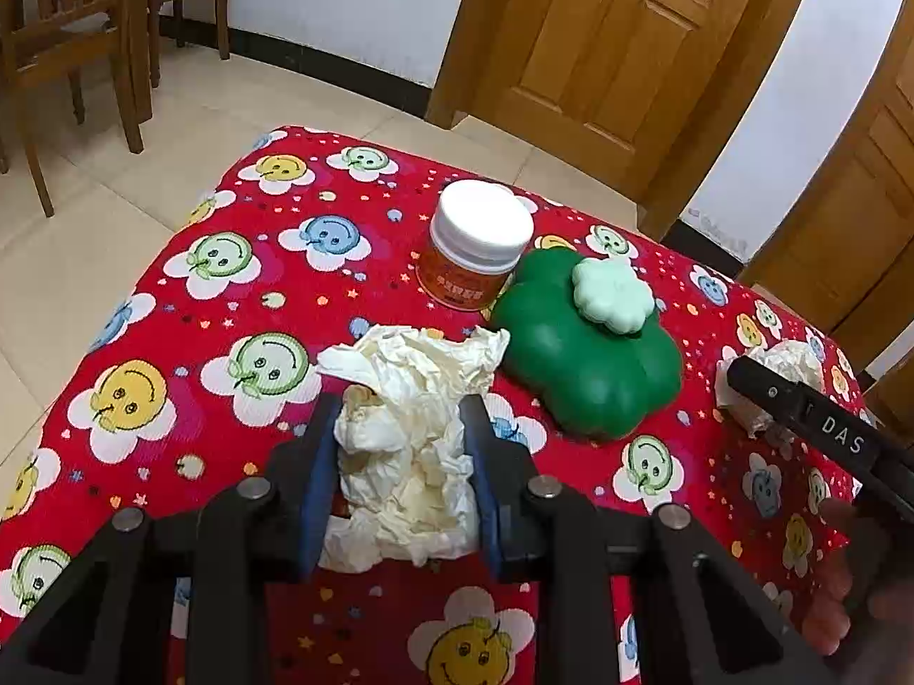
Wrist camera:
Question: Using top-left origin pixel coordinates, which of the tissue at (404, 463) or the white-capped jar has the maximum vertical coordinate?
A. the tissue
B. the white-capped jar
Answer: A

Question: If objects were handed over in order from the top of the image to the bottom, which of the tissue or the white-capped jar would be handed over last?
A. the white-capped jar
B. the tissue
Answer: B

